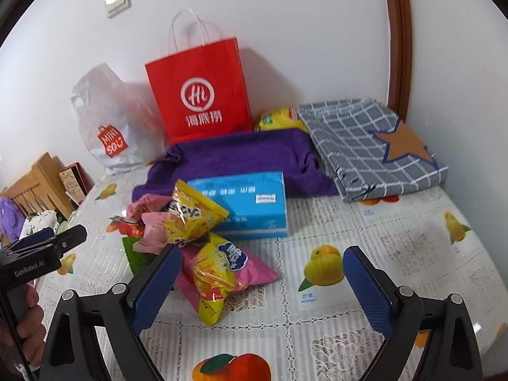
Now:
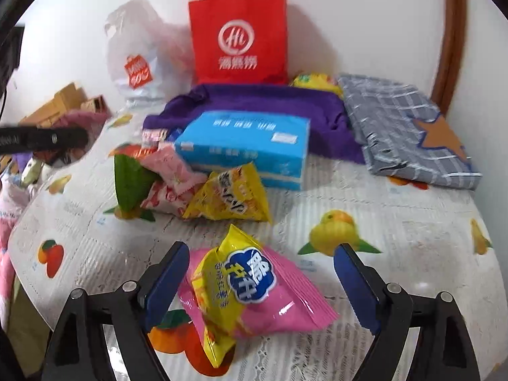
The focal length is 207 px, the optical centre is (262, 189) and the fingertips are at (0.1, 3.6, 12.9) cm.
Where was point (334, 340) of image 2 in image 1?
[343, 346]
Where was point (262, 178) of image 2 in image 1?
[253, 234]
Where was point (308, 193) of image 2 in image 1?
[295, 236]
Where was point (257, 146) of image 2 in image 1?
[245, 211]
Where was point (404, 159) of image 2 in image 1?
[372, 183]
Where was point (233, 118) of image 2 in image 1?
[217, 185]
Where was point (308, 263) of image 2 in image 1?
[308, 296]
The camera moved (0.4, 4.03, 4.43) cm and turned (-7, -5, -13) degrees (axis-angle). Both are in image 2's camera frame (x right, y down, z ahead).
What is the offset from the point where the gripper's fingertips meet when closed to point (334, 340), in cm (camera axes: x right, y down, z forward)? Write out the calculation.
Match in image 1: (343, 346)
Lens distortion: too large to triangulate
Estimated depth ≈ 13.1 cm
Right of the camera ≈ 6.1 cm
Down from the camera ≈ 12.7 cm
From the fingertips = (right, down, depth) − fingertips = (6.1, 12.7, 13.1) − (0.1, 3.6, 12.9) = (6.0, 9.1, 0.2) cm
If I closed now, would that point be between the fingertips? no
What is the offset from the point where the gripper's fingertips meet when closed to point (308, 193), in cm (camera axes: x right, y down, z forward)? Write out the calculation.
Match in image 1: (295, 236)
Lens distortion: too large to triangulate
Estimated depth ≈ 24.9 cm
Right of the camera ≈ 5.7 cm
Down from the camera ≈ 0.5 cm
From the fingertips = (right, down, depth) − fingertips = (5.7, 0.5, 24.9) − (0.1, 3.6, 12.9) = (5.6, -3.1, 12.0) cm
If I closed now, would that point be between the fingertips? no
